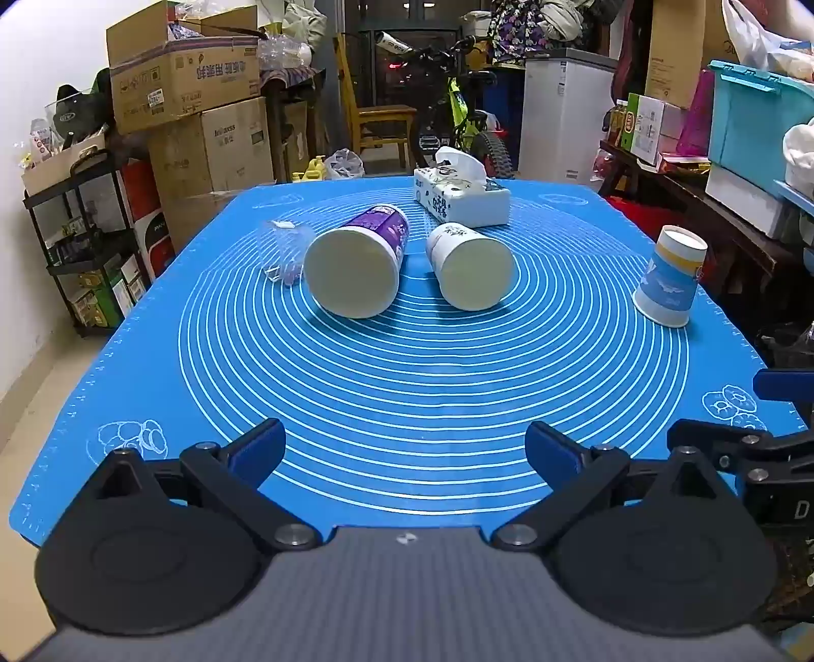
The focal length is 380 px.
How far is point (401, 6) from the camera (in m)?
2.289
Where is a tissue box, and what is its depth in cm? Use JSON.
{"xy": [461, 196], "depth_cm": 44.3}
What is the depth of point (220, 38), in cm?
76.3
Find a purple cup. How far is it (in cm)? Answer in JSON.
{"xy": [356, 265], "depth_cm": 29.9}
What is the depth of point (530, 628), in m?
0.039
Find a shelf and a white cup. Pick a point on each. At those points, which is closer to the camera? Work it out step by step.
Shelf: at (87, 245), depth ≈ 79.1 cm
White cup: at (471, 268), depth ≈ 31.0 cm
Comparison: 31.0 < 79.1
Answer: white cup
